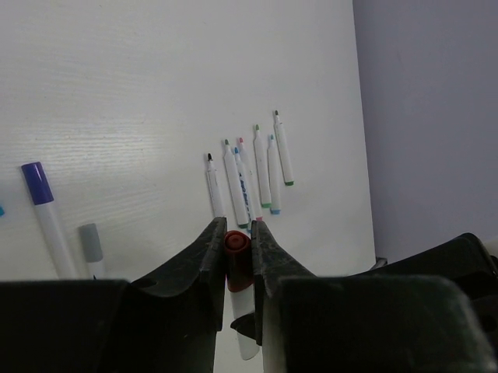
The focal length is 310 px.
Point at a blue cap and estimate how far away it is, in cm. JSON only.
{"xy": [36, 182], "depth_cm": 21.6}
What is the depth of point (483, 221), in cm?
61.8
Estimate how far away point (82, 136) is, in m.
0.24
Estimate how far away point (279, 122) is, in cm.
44.0
